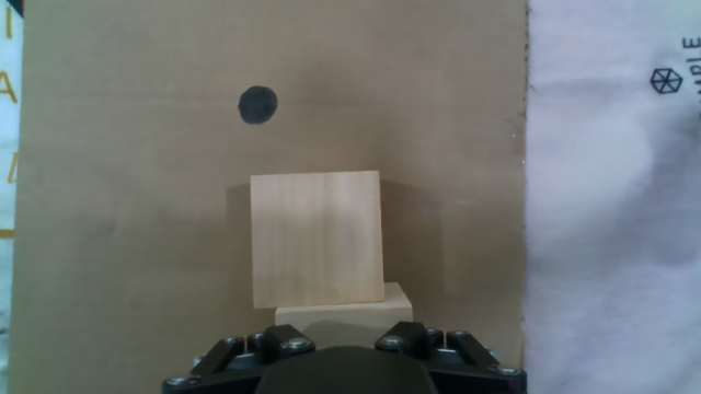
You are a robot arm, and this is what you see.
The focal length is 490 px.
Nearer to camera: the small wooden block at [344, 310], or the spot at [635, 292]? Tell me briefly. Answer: Closer: the small wooden block at [344, 310]
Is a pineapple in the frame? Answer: no
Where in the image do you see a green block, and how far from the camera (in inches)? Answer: There isn't a green block in this view.
